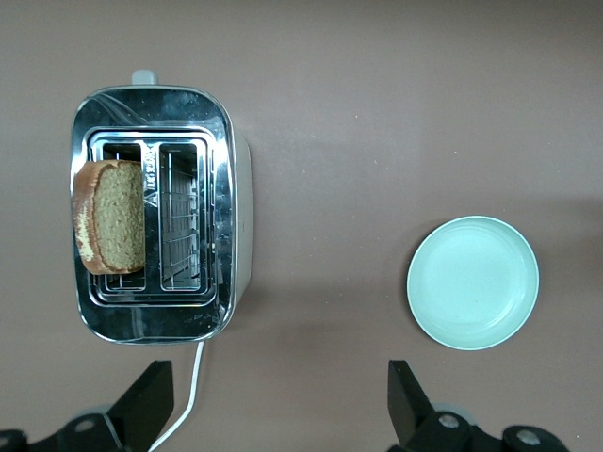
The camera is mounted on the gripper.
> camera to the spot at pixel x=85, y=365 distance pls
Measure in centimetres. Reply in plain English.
The spot at pixel x=85, y=365 is at a depth of 53.0 centimetres.
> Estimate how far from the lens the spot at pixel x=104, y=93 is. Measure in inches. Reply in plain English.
From the viewpoint of this photo, the spot at pixel x=104, y=93 is 13.1 inches away.
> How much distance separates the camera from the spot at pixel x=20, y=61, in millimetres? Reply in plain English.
The z-distance from the camera to the spot at pixel x=20, y=61 is 500 millimetres.
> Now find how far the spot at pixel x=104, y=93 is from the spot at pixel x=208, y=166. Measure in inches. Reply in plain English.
The distance from the spot at pixel x=208, y=166 to the spot at pixel x=104, y=93 is 4.6 inches.
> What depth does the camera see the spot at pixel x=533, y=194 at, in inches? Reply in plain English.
The spot at pixel x=533, y=194 sits 21.6 inches from the camera.
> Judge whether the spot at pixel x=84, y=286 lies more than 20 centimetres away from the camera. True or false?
true
